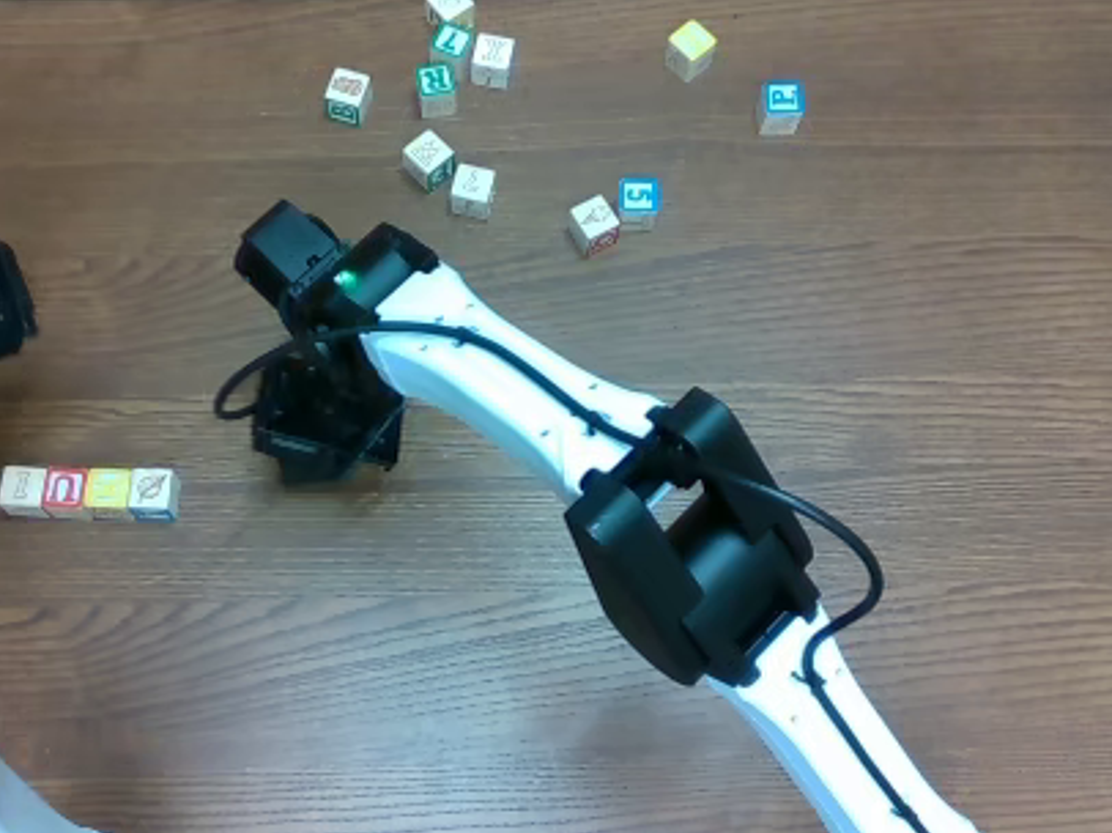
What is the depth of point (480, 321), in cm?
65.1
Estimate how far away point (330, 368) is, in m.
0.707
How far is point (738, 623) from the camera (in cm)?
59.8
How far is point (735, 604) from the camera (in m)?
0.594
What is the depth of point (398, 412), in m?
0.878
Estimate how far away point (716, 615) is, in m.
0.590
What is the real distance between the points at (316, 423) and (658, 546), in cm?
32.5
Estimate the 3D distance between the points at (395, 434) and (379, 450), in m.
0.020
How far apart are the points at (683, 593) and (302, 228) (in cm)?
33.8
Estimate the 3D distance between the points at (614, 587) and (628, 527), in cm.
4.3
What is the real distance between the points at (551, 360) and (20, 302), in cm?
35.6
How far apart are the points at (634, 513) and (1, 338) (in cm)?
43.6
